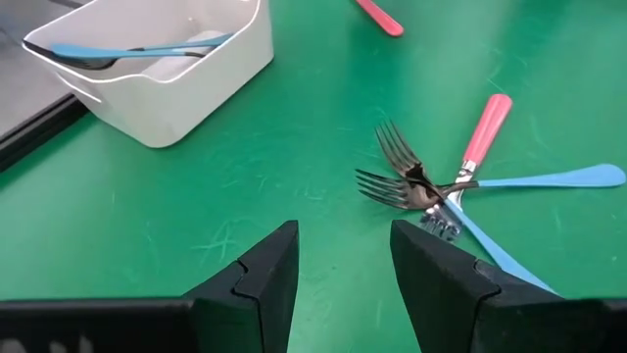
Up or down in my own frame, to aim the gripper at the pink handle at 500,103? up
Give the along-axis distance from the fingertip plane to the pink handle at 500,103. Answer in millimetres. 191
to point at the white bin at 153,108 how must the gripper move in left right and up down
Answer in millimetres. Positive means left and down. 144, -22
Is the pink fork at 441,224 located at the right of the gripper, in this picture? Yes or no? yes
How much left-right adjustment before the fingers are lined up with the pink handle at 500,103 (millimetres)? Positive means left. -153
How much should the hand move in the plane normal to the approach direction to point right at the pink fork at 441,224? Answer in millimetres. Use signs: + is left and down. -77, 50
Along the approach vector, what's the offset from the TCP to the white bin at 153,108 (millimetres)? 165
